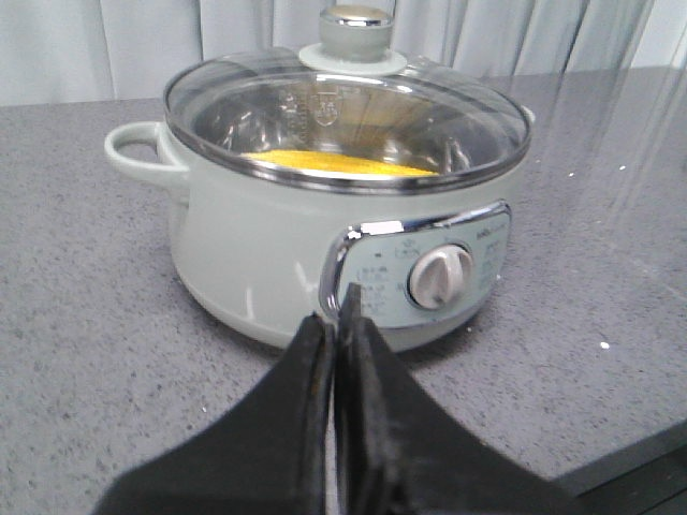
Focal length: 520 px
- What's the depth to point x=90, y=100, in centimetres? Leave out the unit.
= 69.4
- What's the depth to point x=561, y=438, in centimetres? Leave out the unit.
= 31.1
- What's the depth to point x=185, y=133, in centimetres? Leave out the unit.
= 29.7
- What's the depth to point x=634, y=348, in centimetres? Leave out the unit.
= 37.8
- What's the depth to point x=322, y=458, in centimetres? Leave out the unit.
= 8.2
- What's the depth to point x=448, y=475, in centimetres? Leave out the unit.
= 6.0
